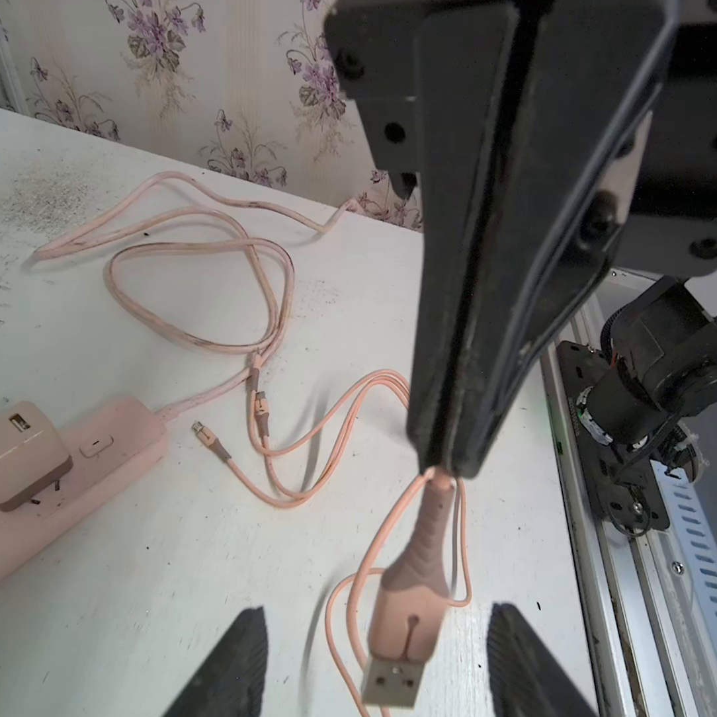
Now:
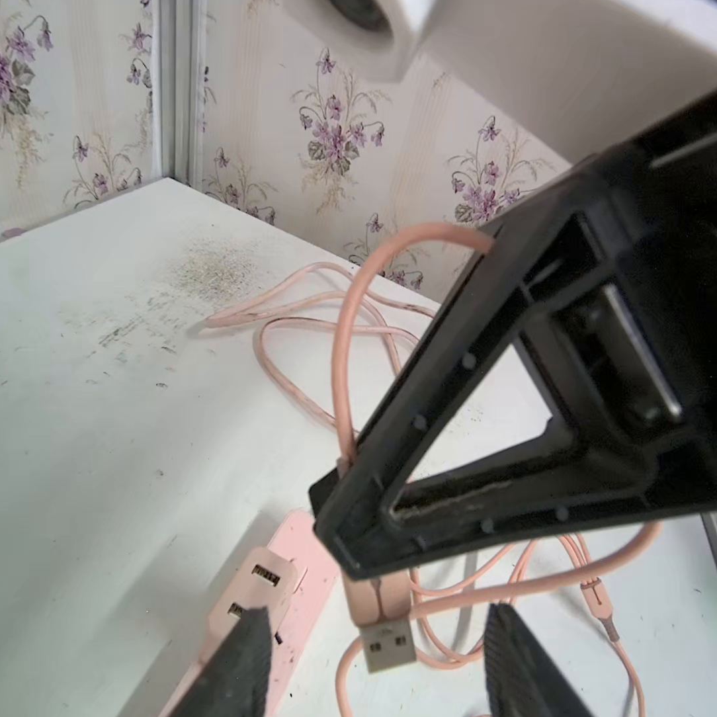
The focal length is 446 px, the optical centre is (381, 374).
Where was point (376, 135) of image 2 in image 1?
[196, 20]
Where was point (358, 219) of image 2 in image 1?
[204, 119]
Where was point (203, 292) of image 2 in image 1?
[34, 223]
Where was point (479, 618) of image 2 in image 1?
[322, 463]
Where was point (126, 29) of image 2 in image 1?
out of view
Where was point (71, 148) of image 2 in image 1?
out of view
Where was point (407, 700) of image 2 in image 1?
[253, 532]
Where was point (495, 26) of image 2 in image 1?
out of view
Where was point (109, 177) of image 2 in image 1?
out of view
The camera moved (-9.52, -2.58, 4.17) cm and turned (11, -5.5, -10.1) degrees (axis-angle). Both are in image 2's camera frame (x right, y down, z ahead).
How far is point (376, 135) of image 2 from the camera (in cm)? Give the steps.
In image 1: (196, 20)
Lens distortion: small, but non-square pixels can throw off triangulation
Estimated depth ≈ 56.5 cm
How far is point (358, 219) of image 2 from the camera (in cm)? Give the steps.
In image 1: (204, 119)
Lens distortion: small, but non-square pixels can throw off triangulation
Estimated depth ≈ 63.0 cm
